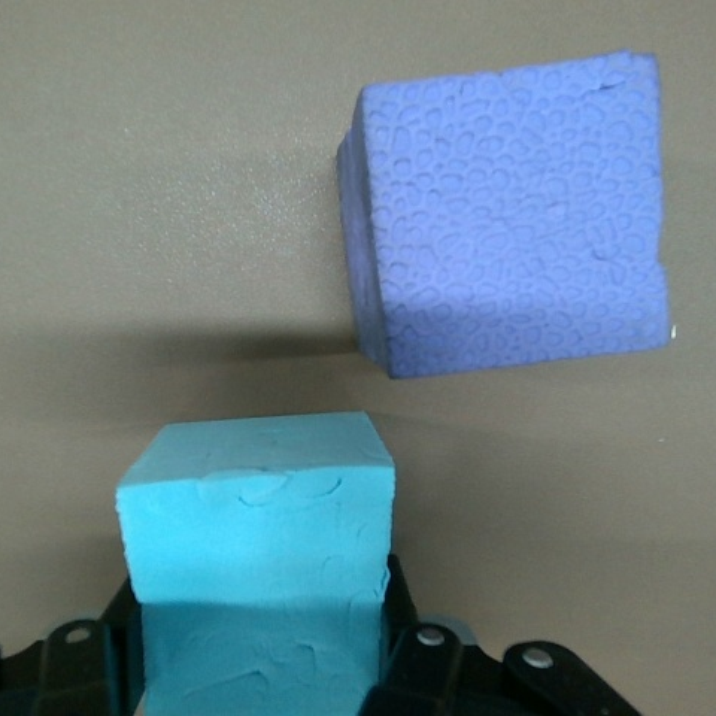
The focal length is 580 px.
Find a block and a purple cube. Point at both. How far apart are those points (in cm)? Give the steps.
Block: at (258, 539), depth ≈ 12.6 cm
Purple cube: at (503, 209), depth ≈ 11.3 cm
Gap in the image plane ≈ 8.4 cm
Depth gap = 12.6 − 11.3 = 1.3 cm
Straight-line distance = √(gap in the image plane² + depth gap²) = √(8.4² + 1.3²) = 8.5 cm
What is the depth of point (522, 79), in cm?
11.0
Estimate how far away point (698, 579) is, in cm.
18.9
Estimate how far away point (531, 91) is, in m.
0.110
